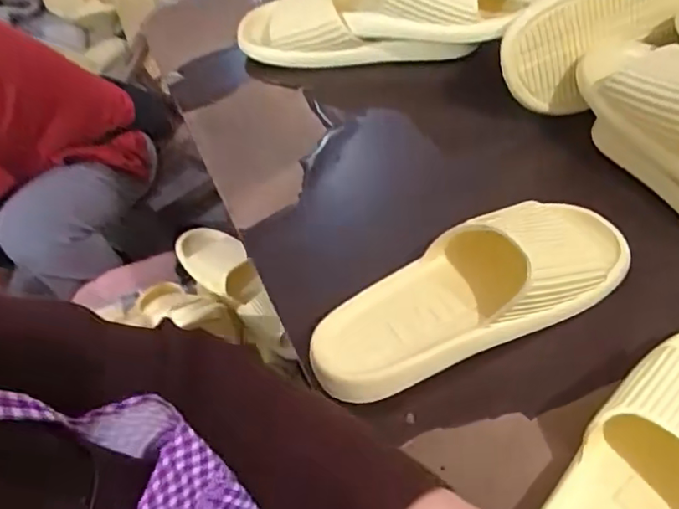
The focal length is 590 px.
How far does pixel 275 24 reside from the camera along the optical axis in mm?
667

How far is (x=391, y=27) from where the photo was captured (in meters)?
0.610

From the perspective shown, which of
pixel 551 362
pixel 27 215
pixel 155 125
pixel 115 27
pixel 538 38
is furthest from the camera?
pixel 115 27

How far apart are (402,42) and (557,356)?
0.370 metres

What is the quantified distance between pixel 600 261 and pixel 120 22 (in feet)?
6.186

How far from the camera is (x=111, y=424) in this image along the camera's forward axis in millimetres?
275

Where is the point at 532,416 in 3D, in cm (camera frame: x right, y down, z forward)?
(13.2, 11.1, 38.0)

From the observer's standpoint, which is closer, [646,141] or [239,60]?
[646,141]

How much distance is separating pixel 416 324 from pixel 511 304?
0.234 feet

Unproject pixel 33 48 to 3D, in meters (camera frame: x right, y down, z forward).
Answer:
(-0.550, -0.369, 1.254)

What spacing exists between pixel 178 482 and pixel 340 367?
154 millimetres

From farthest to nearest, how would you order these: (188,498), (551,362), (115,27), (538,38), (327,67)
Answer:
(115,27), (327,67), (538,38), (551,362), (188,498)

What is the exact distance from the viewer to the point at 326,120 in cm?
59.9

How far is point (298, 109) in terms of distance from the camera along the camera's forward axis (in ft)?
2.026

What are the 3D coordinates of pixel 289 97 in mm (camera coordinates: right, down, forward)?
(-45, -154, 630)

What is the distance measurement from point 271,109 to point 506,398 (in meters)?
0.379

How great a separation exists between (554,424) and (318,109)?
0.381 meters

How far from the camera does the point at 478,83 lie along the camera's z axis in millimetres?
609

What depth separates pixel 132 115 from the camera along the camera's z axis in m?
1.435

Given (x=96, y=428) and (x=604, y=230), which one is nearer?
(x=96, y=428)

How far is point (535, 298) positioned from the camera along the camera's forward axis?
0.387 metres

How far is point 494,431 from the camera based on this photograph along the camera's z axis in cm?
37.5

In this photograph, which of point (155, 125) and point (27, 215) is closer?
point (27, 215)
